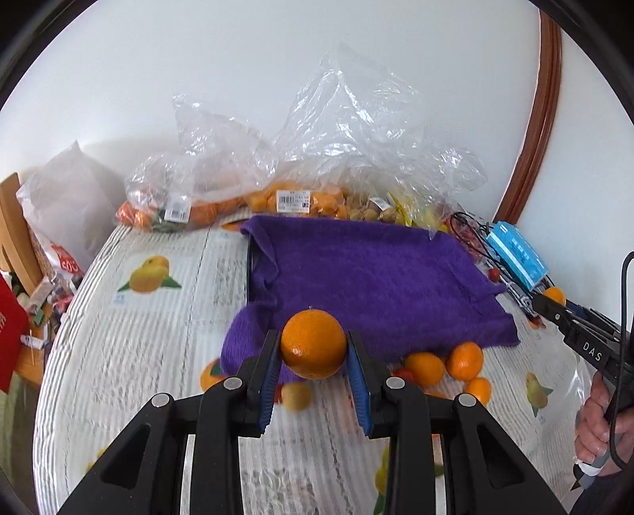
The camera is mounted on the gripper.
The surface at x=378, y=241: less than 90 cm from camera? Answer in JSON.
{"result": true}
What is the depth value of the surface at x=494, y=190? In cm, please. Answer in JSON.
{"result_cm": 54.4}
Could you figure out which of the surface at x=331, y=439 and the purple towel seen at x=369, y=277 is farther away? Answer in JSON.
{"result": "purple towel seen at x=369, y=277"}
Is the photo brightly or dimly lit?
Brightly and fairly evenly lit.
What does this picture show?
It shows a black gripper with an orange between its jaws, above a table with a purple towel, loose fruit and plastic bags of produce.
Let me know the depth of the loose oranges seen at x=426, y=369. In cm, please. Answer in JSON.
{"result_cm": 19.9}
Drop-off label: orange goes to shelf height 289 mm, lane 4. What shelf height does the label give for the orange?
The label gives a shelf height of 289 mm.
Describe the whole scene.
A black two-jawed gripper is in front of an orange on a table covered with a white, fruit-patterned cloth. A purple towel lies behind the orange, with more orange fruit to its right and clear plastic bags of produce along the back by a white wall. A hand and part of another black device are visible at the right edge.
